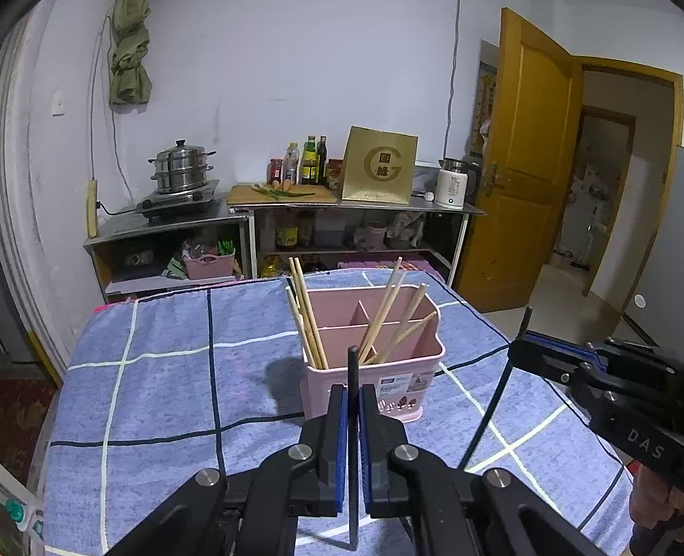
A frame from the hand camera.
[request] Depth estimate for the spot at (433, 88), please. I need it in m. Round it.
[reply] 1.44 m.
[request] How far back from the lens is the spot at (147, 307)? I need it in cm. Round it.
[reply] 49 cm.
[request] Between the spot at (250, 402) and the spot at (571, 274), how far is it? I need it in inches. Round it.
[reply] 150 in.
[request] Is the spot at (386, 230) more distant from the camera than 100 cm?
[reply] Yep.
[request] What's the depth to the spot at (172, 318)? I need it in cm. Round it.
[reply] 47 cm.
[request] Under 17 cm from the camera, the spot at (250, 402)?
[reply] Nope.
